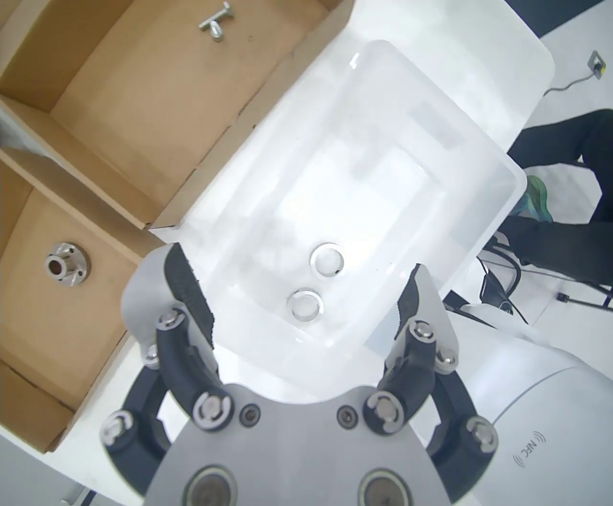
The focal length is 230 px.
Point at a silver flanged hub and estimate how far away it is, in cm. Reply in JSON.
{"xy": [60, 264], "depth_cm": 26.4}
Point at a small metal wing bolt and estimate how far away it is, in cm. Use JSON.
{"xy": [215, 24], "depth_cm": 22.9}
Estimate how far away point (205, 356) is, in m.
0.079
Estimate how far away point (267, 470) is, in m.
0.048
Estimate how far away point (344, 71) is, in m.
0.261
